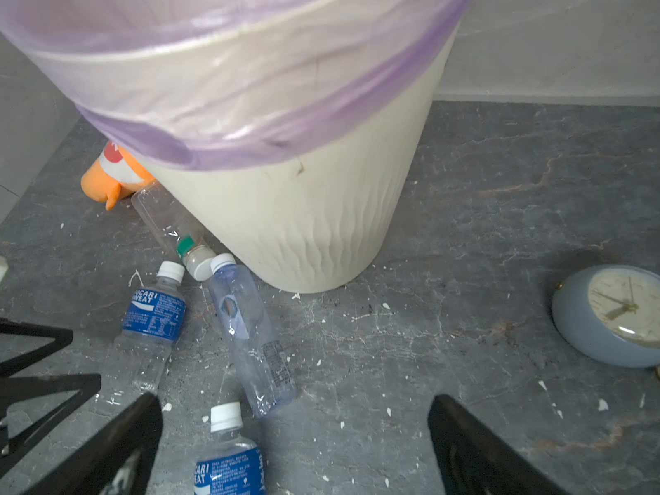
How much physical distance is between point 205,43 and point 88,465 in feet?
0.362

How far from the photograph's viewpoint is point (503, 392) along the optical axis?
0.303 metres

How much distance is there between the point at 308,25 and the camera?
3.42 inches

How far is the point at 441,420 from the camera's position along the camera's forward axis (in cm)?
9.1

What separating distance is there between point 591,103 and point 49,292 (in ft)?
2.813

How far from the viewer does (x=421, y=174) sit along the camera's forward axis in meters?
0.420

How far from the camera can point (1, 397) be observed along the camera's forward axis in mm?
160

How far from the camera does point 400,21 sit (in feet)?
0.339

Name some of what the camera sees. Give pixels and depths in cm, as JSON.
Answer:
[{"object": "clock", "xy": [624, 314], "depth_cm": 28.0}]

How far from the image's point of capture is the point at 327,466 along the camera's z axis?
0.924 feet

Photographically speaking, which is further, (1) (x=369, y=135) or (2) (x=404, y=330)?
(2) (x=404, y=330)

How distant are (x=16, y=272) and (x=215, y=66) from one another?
0.596 m

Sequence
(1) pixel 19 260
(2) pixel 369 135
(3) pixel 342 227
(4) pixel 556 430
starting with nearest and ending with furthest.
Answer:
(2) pixel 369 135 < (3) pixel 342 227 < (4) pixel 556 430 < (1) pixel 19 260

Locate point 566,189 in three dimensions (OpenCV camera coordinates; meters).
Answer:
(0.297, -0.070, 0.393)

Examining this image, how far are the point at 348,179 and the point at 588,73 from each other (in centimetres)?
49.3

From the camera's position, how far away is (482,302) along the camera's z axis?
0.341 meters

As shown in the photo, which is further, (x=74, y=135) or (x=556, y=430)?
(x=74, y=135)

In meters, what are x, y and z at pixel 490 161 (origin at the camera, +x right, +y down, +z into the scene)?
(0.222, -0.113, 0.420)
